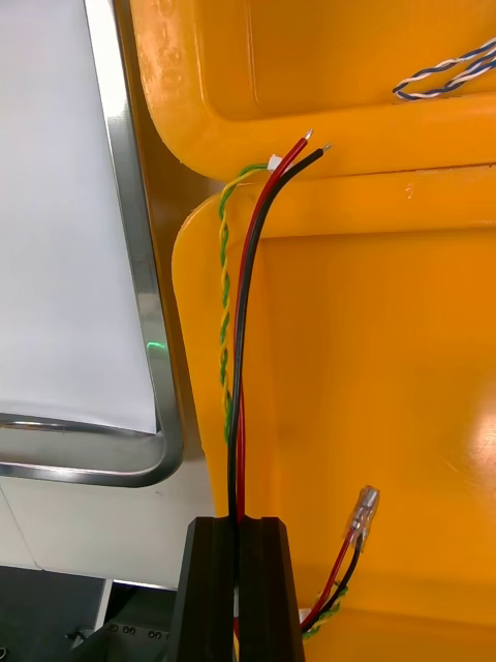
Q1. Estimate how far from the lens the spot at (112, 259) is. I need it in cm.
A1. Approximately 19.6 cm.

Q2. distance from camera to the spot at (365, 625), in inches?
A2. Approximately 10.8 in.

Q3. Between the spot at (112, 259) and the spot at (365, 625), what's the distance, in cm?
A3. Approximately 28.8 cm.

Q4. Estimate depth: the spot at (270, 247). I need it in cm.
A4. Approximately 18.4 cm.

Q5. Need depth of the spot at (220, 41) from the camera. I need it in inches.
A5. Approximately 4.6 in.

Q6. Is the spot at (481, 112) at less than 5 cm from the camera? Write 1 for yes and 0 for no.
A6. 0

